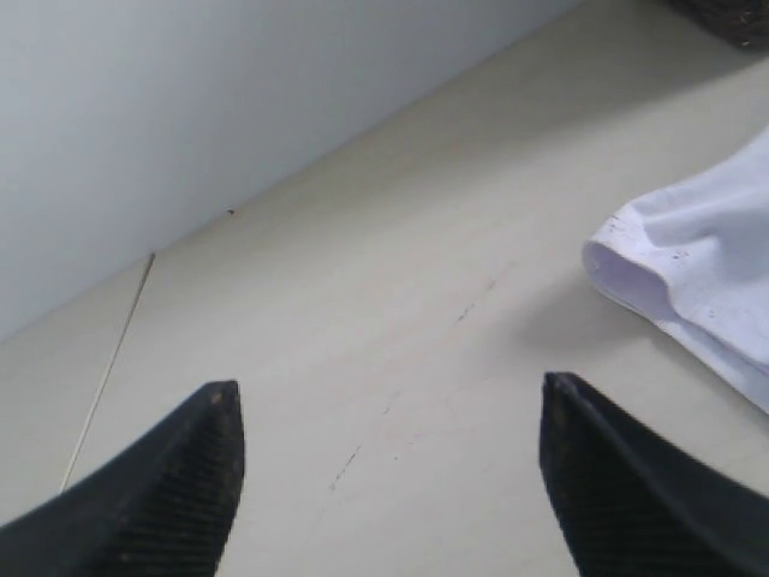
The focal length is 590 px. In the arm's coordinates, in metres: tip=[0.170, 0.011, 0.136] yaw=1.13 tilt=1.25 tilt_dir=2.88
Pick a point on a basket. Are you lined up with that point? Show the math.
Basket: at (738, 21)
Going straight down, the gripper lands: below the picture
Gap right in the picture ~ 0.196 m
Gap up in the picture ~ 0.354 m
Picture right, in the arm's axes = (cos(yaw), sin(yaw)) = (cos(1.13), sin(1.13)) = (0.427, 0.904)
Picture up, in the arm's axes = (-sin(yaw), cos(yaw)) = (-0.904, 0.427)
Move = gap right * picture right + gap up * picture up = 0.196 * (0.427, 0.904) + 0.354 * (-0.904, 0.427) = (-0.236, 0.328) m
Goal = tip + move = (0.170, 0.011) + (-0.236, 0.328) = (-0.066, 0.339) m
Distance to move = sqrt((-0.236)**2 + 0.328**2) = 0.404 m
Lined up (within 0.02 m)? 0.404 >= 0.02, so no
